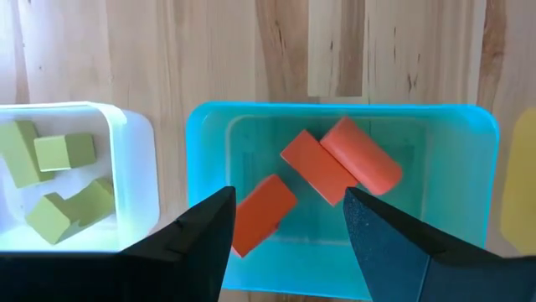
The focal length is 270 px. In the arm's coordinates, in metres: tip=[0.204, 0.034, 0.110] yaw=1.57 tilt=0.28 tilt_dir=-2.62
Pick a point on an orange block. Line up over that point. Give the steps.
Orange block: at (306, 155)
Where the gripper would land: (302, 164)
Offset right in the picture ≈ 0.003 m
Offset up in the picture ≈ 0.007 m
Picture right, in the arm's axes = (cos(yaw), sin(yaw)) = (cos(1.57), sin(1.57)) = (0.001, 1.000)
Picture up, in the arm's axes = (-sin(yaw), cos(yaw)) = (-1.000, 0.001)
Move = offset right × picture right + offset up × picture up = 0.003 × (0.001, 1.000) + 0.007 × (-1.000, 0.001) = (-0.007, 0.003) m
Goal = tip + move = (0.204, 0.034) + (-0.007, 0.003) = (0.197, 0.037) m
Length of the move = √((-0.007)² + 0.003²) = 0.008 m
Already lined up (within 0.02 m)? 0.008 < 0.02, so yes
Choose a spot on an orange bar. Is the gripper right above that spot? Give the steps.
Orange bar: at (270, 201)
Where the gripper would land: (302, 164)
Offset right in the picture ≈ -0.024 m
Offset up in the picture ≈ -0.028 m
Picture right, in the arm's axes = (cos(yaw), sin(yaw)) = (cos(1.57), sin(1.57)) = (0.001, 1.000)
Picture up, in the arm's axes = (-sin(yaw), cos(yaw)) = (-1.000, 0.001)
Move = offset right × picture right + offset up × picture up = -0.024 × (0.001, 1.000) + (-0.028) × (-1.000, 0.001) = (0.028, -0.024) m
Goal = tip + move = (0.204, 0.034) + (0.028, -0.024) = (0.232, 0.010) m
Length of the move = √(0.028² + (-0.024)²) = 0.037 m
Lined up (within 0.02 m)? 0.037 ≥ 0.02, so no
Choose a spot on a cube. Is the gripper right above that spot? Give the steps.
Cube: at (65, 151)
Where the gripper would land: (302, 164)
Offset right in the picture ≈ -0.200 m
Offset up in the picture ≈ 0.010 m
Picture right, in the arm's axes = (cos(yaw), sin(yaw)) = (cos(1.57), sin(1.57)) = (0.001, 1.000)
Picture up, in the arm's axes = (-sin(yaw), cos(yaw)) = (-1.000, 0.001)
Move = offset right × picture right + offset up × picture up = -0.200 × (0.001, 1.000) + 0.010 × (-1.000, 0.001) = (-0.010, -0.200) m
Goal = tip + move = (0.204, 0.034) + (-0.010, -0.200) = (0.194, -0.166) m
Length of the move = √((-0.010)² + (-0.200)²) = 0.200 m
Lined up (within 0.02 m)? 0.200 ≥ 0.02, so no
